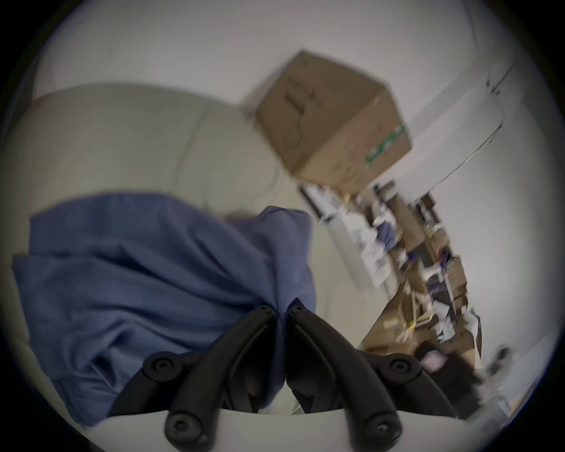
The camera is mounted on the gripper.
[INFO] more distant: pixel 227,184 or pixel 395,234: pixel 395,234
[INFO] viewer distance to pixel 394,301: 92.4 cm
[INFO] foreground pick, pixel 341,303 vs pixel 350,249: pixel 341,303
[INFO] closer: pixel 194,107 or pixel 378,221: pixel 194,107
